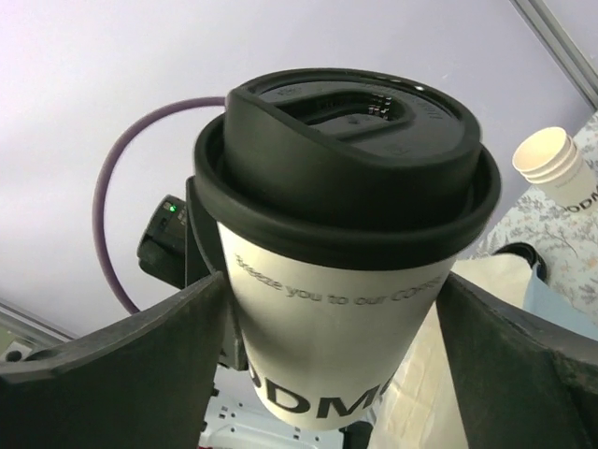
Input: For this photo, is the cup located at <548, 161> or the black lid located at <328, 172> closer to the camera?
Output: The black lid
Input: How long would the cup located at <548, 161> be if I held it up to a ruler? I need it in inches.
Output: 6.7 inches
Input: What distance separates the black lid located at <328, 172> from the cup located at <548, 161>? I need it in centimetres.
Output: 61.4 centimetres
